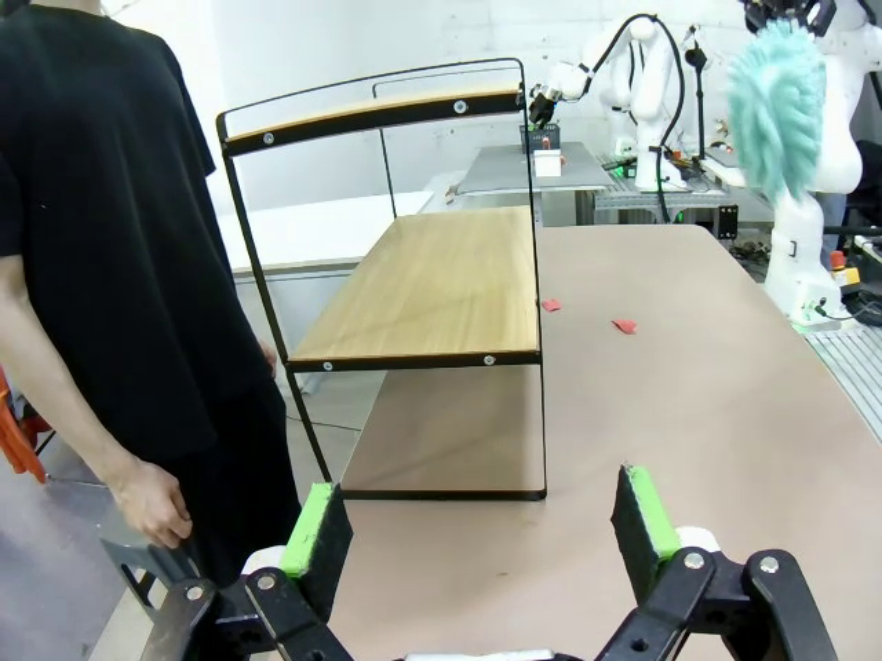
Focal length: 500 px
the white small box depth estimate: 76.3 inches
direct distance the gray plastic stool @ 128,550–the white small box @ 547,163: 77.7 inches
